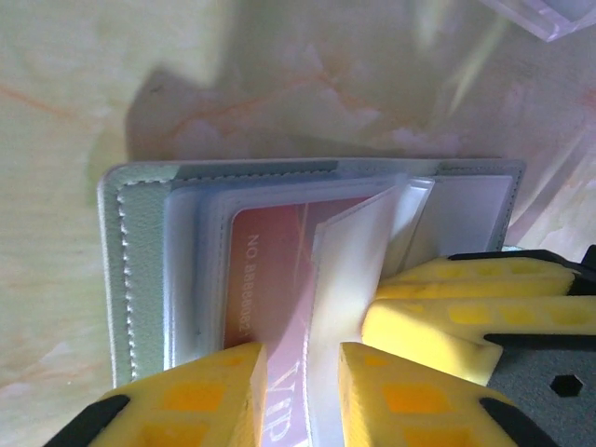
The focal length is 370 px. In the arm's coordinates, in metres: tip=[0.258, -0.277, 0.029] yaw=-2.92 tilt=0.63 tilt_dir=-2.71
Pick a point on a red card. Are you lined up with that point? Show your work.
Red card: at (271, 280)
Where the gripper would land if lowered vertically: (293, 329)
Offset right in the image ≈ -0.006 m
Offset up in the image ≈ 0.018 m
Image right, in the arm's axes = (cos(yaw), sin(yaw)) = (cos(-2.92), sin(-2.92)) = (-0.976, -0.220)
Image up, in the arm's axes = (-sin(yaw), cos(yaw)) = (0.220, -0.976)
Move = offset right × image right + offset up × image up = -0.006 × (-0.976, -0.220) + 0.018 × (0.220, -0.976) = (0.010, -0.016) m
Target = tip + move = (0.258, -0.277) + (0.010, -0.016) = (0.268, -0.293) m
Distance to move = √(0.010² + (-0.016)²) = 0.019 m
Lined up (within 0.02 m)? 0.019 < 0.02, so yes
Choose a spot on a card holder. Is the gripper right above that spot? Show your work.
Card holder: at (141, 270)
Where the gripper would land if lowered vertically: (293, 329)
Offset right in the image ≈ -0.034 m
Offset up in the image ≈ 0.026 m
Image right, in the arm's axes = (cos(yaw), sin(yaw)) = (cos(-2.92), sin(-2.92)) = (-0.976, -0.220)
Image up, in the arm's axes = (-sin(yaw), cos(yaw)) = (0.220, -0.976)
Move = offset right × image right + offset up × image up = -0.034 × (-0.976, -0.220) + 0.026 × (0.220, -0.976) = (0.039, -0.018) m
Target = tip + move = (0.258, -0.277) + (0.039, -0.018) = (0.297, -0.295) m
Distance to move = √(0.039² + (-0.018)²) = 0.043 m
Lined up (within 0.02 m)? 0.043 ≥ 0.02, so no
